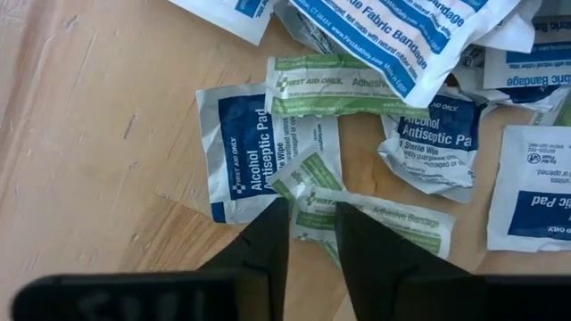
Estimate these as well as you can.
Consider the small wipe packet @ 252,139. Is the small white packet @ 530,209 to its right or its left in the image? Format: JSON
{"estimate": "right"}
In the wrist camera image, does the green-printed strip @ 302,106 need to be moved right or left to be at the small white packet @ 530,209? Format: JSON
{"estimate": "right"}
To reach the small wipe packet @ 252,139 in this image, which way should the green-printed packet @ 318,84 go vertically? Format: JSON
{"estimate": "down"}
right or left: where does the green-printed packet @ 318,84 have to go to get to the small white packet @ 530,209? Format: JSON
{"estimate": "right"}
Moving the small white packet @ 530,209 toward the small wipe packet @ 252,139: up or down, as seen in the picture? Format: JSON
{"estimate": "up"}
